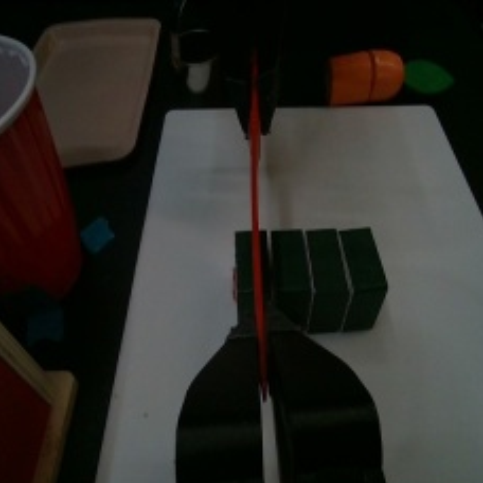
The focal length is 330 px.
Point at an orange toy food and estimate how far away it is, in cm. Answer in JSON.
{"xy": [367, 75], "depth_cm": 27.8}
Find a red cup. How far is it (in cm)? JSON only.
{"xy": [11, 172], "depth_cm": 14.9}
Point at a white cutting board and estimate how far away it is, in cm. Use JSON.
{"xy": [401, 426], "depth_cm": 16.5}
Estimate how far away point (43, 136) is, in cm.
16.4
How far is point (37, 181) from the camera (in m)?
0.164
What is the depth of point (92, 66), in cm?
33.8
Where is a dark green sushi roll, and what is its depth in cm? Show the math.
Location: (306, 282)
Opposite edges: (274, 279), (308, 279)
Size in pixels = 308 - 274 = 34 px
Actual size ≈ 1.7 cm
Distance from the camera = focal length × actual size / size in pixels = 330 × 1.7 / 34 = 16.5 cm
